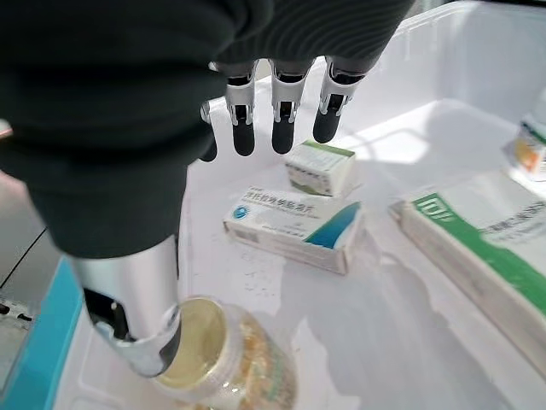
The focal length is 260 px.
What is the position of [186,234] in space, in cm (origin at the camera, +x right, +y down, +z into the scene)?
(-9.5, 3.2, 30.0)

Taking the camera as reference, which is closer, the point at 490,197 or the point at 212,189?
the point at 490,197

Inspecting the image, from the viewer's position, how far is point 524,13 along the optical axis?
0.24 metres

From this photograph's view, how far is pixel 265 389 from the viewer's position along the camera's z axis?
133 mm

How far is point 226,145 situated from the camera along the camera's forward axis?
318 millimetres

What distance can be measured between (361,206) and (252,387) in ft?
0.50

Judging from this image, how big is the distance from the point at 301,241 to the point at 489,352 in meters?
0.13

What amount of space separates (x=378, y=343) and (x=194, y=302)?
0.12m

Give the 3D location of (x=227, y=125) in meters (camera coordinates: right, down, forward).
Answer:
(-0.049, -0.095, 0.307)

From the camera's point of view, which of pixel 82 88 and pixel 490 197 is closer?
pixel 82 88

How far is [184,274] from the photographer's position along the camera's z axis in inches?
10.28

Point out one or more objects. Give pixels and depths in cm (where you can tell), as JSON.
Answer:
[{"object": "blue-and-white medicine box", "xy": [294, 225]}, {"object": "small green-and-white box", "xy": [320, 169]}, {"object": "long green-and-white box", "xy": [478, 248], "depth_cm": 16.5}, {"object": "yellow-lidded jar", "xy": [226, 359], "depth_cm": 11.2}]

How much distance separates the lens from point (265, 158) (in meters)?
0.33

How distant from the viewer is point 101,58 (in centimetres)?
4.1

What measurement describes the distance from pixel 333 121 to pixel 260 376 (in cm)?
14.0

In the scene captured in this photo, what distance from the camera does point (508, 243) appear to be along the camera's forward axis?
166mm

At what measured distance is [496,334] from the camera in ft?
0.49

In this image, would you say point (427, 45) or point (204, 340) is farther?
point (427, 45)
